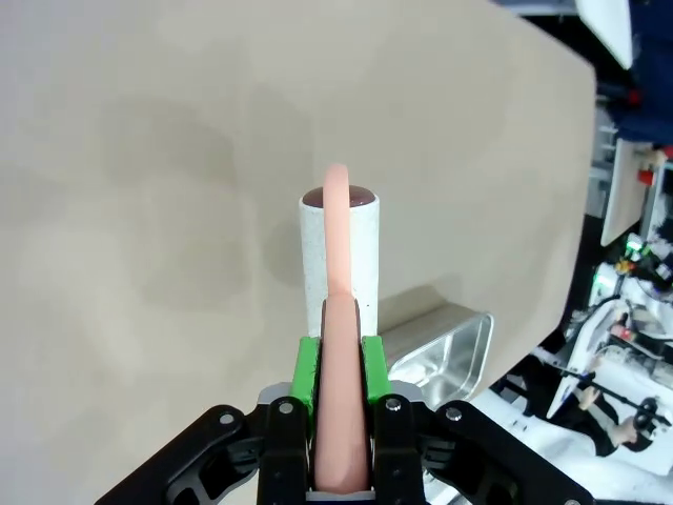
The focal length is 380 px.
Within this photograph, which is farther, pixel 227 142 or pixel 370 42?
pixel 370 42

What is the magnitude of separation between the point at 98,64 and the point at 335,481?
0.769 feet

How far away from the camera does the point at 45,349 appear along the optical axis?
0.194m

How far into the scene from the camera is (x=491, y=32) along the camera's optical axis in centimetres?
36.5

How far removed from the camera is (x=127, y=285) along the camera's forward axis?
221 mm

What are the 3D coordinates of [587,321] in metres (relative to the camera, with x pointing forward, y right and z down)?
(1.536, 1.206, 0.302)

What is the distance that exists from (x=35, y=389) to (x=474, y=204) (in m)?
0.461

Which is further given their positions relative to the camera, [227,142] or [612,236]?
[612,236]

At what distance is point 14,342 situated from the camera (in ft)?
0.585

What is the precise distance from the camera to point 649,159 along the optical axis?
1655mm

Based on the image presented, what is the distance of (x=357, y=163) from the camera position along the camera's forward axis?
30.5 cm

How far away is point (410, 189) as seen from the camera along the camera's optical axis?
352 mm

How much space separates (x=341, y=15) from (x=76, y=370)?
1.058 feet

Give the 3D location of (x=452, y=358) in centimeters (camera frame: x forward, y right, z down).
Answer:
(47.0, 15.3, 13.0)

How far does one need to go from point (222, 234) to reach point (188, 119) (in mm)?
80

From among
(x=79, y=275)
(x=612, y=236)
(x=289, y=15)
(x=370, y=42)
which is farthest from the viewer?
(x=612, y=236)

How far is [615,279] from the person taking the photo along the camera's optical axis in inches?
56.88

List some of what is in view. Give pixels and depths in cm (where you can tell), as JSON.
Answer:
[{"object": "table", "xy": [158, 158], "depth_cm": 21.2}, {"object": "white roller", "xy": [364, 253], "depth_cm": 19.0}, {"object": "pan", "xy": [443, 346]}]
